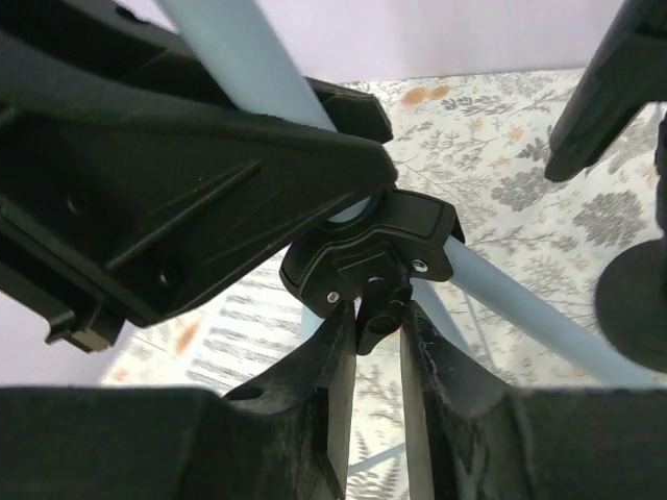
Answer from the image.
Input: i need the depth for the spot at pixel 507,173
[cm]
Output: 47
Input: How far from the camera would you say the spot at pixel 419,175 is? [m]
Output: 0.54
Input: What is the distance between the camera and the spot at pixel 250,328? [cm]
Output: 54
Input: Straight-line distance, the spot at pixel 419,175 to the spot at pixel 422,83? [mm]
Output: 187
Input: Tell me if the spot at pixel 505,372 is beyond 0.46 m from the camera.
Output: no
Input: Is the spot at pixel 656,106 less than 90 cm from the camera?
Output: yes
